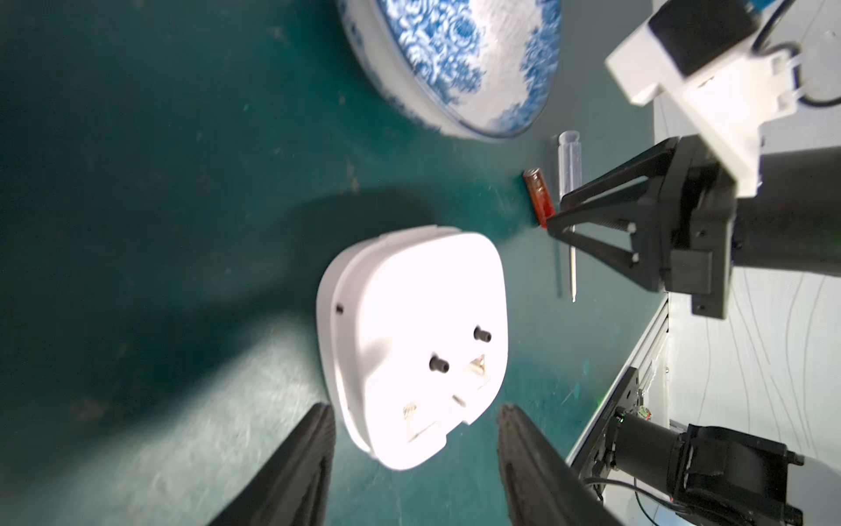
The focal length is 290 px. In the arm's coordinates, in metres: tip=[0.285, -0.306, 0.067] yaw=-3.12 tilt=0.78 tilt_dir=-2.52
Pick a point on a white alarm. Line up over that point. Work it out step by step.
White alarm: at (409, 336)
Where the gripper would land: (381, 395)
Error right in the picture ≈ 0.013 m
Error up in the picture ≈ 0.019 m
Picture right, in the arm's axes = (cos(yaw), sin(yaw)) = (cos(-3.12), sin(-3.12)) = (-1.000, -0.022)
Picture up, in the arm's axes = (-sin(yaw), cos(yaw)) = (0.022, -1.000)
Move = error right * picture right + error up * picture up = 0.013 * (-1.000, -0.022) + 0.019 * (0.022, -1.000) = (-0.013, -0.019) m
Goal = tip + move = (0.285, -0.306) + (-0.013, -0.019) = (0.272, -0.325) m
Distance to move = sqrt((-0.013)^2 + (-0.019)^2) = 0.023 m
Lined up before moving (within 0.02 m)? 0.023 >= 0.02, so no
